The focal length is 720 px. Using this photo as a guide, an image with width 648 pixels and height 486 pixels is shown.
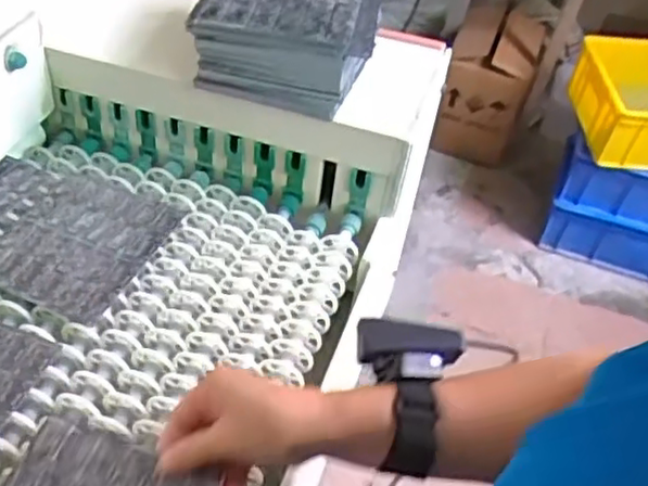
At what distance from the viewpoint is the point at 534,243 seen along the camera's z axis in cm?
214.5

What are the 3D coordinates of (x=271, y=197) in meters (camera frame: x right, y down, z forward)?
(-0.059, -0.050, 0.798)

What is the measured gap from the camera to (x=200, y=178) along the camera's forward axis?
0.82m

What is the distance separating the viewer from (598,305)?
2.05 metres

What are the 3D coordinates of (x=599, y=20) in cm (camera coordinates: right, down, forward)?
(79.4, -64.7, 218.2)

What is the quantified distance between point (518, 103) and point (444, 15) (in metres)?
0.60

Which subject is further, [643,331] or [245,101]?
[643,331]

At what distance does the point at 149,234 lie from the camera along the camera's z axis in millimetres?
714

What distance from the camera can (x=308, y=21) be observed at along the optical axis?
0.68 meters

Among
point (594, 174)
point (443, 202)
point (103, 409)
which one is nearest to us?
point (103, 409)

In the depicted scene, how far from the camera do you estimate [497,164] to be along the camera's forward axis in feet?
7.84

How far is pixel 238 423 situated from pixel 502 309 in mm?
1627

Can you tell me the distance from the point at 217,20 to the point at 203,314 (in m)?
0.28

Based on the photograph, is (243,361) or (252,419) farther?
(243,361)

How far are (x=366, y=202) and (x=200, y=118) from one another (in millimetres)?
201

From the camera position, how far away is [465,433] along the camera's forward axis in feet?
1.55

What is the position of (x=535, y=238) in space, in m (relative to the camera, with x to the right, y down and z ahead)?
(0.607, -0.013, 2.149)

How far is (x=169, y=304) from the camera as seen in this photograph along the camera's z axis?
670 mm

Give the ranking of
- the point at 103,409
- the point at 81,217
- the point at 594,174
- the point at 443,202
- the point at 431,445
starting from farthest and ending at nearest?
the point at 443,202, the point at 594,174, the point at 81,217, the point at 103,409, the point at 431,445

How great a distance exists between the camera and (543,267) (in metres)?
2.12

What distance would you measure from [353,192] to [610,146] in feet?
4.05

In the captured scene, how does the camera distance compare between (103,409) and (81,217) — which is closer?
(103,409)

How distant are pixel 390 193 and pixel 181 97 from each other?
24.5cm
